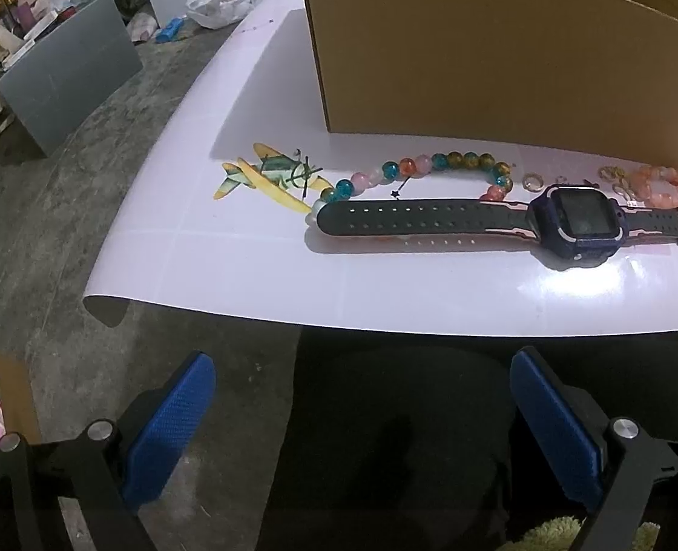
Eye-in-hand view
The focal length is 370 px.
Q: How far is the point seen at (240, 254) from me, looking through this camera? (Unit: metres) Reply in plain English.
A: The camera's distance to the point seen at (240, 254) comes out to 0.184 meters.
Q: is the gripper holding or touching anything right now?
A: no, the gripper is open and isn't holding anything.
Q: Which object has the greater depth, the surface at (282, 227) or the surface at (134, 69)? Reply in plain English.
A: Comparing how far the surface at (282, 227) and the surface at (134, 69) are from the camera, the farther is the surface at (134, 69).
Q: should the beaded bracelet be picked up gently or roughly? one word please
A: gently
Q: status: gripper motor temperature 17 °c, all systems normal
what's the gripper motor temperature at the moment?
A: the gripper motor is at 17 °c.
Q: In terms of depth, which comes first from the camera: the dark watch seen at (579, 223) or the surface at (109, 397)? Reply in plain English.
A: For the dark watch seen at (579, 223) versus the surface at (109, 397), closer to the camera is the dark watch seen at (579, 223).
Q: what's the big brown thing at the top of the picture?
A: a cardboard box
